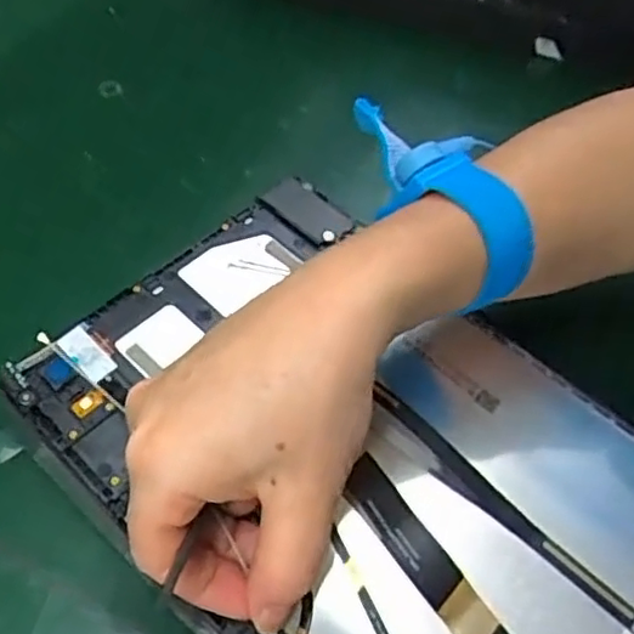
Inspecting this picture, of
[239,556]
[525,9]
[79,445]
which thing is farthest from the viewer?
[525,9]

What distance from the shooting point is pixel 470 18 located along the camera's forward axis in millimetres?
406

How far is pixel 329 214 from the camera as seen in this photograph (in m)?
0.301

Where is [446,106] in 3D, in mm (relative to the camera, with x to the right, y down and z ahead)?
(83, -136, 465)

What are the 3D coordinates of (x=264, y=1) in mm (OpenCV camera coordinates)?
(-33, -195, 434)

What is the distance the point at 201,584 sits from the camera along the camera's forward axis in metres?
0.198

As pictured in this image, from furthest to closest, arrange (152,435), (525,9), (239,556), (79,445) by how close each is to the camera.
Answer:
(525,9), (79,445), (239,556), (152,435)

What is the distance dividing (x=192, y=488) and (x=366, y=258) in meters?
0.077

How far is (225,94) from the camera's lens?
493 millimetres

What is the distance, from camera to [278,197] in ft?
0.995

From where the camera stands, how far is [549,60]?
42.5cm

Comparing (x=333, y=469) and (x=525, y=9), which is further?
(x=525, y=9)

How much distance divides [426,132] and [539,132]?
0.258 metres

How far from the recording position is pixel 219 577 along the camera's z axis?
0.658 feet

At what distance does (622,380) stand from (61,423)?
0.677ft

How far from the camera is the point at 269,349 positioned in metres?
0.184

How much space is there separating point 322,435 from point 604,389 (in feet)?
0.486

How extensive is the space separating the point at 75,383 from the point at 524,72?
1.078 feet

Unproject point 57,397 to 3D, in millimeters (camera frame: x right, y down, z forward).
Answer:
(-88, 27, 241)

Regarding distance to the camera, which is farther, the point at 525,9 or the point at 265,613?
the point at 525,9

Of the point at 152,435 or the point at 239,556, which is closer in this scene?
the point at 152,435

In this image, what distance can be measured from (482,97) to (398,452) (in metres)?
0.281

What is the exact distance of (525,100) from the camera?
1.488ft
